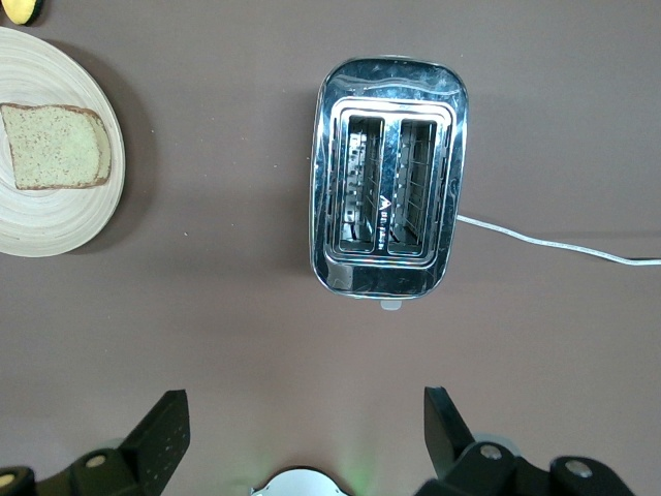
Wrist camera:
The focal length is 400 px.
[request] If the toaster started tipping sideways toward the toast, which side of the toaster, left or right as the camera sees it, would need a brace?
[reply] left
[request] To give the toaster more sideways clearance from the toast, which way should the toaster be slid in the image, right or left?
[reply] right
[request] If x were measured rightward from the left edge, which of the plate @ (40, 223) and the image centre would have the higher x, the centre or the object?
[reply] the centre
